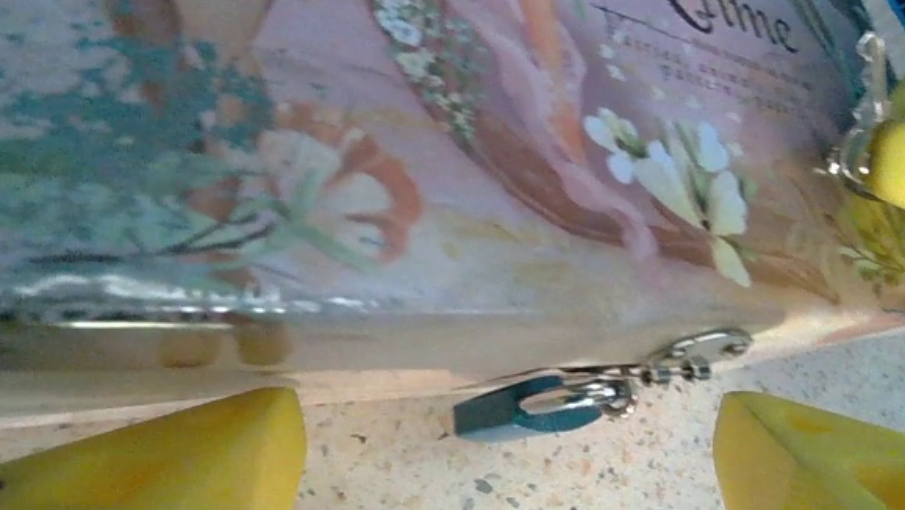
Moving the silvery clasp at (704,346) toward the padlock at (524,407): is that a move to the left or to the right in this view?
left
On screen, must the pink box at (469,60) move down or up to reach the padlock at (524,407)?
down
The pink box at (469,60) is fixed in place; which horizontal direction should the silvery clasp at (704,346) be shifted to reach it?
left
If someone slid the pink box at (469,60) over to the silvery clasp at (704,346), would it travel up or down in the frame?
down
